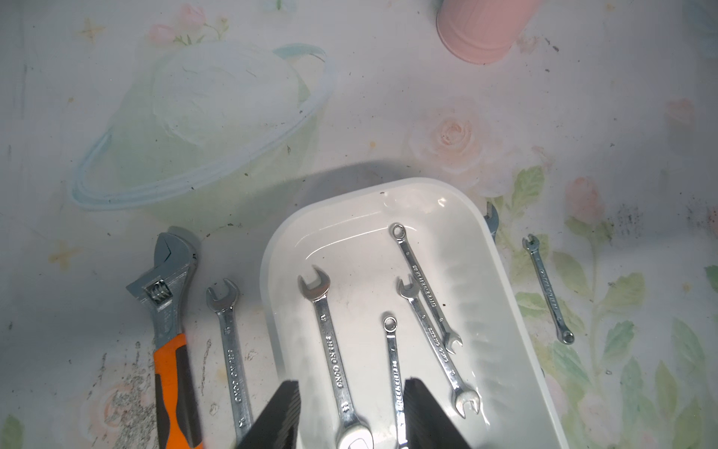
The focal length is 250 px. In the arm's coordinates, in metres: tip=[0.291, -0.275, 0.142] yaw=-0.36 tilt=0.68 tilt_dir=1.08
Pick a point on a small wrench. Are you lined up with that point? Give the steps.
Small wrench: at (529, 242)
Spot straight below the gripper: (336, 332)
Error right in the image: about 0.191 m
Error up in the image: about 0.078 m
Image right, in the arm's axes = (cos(yaw), sin(yaw)) = (cos(-0.36), sin(-0.36)) = (0.936, -0.352)
Image up, in the arm's axes = (-sin(yaw), cos(yaw)) = (0.352, 0.936)
Move = error right * image right + error up * image up = 0.191 * (0.936, -0.352) + 0.078 * (0.352, 0.936) = (0.206, 0.006) m
Goal = tip + move = (0.291, -0.275) + (0.206, 0.006) = (0.497, -0.269) m
Distance to move = sqrt(0.206^2 + 0.006^2) = 0.206 m
Lined up (within 0.02 m)? 0.206 >= 0.02, so no
